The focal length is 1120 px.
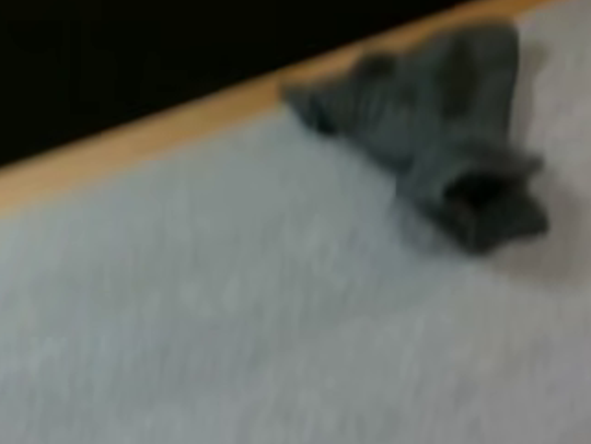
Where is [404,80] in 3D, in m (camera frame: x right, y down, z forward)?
(0.075, -0.097, 0.790)

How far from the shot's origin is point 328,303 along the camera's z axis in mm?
641

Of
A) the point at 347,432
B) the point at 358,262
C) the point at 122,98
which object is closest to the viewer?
the point at 347,432

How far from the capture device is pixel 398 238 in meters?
0.69

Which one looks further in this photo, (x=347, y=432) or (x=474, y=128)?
(x=474, y=128)

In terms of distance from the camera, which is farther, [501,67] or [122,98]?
[122,98]

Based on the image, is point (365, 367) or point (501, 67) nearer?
point (365, 367)

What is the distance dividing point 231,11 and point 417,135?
0.56 meters

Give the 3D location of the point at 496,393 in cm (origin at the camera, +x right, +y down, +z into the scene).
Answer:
(10.1, 8.6, 56.5)

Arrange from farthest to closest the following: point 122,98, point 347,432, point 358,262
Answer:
point 122,98, point 358,262, point 347,432

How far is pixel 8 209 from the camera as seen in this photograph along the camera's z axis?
76.4 cm

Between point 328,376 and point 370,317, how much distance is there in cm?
5.2

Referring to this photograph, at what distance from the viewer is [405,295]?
0.64 m

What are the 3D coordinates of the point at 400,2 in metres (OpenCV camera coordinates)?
(0.123, -0.258, 1.366)

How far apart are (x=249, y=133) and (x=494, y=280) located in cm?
24.6

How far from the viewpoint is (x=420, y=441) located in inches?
21.36

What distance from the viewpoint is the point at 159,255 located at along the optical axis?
0.70 metres

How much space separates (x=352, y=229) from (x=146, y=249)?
0.428 feet

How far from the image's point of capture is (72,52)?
1.16 metres

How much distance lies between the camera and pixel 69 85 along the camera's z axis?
1176mm

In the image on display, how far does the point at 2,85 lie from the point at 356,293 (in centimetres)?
62.2

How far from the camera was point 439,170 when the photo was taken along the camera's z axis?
2.114ft

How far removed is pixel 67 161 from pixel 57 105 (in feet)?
1.25
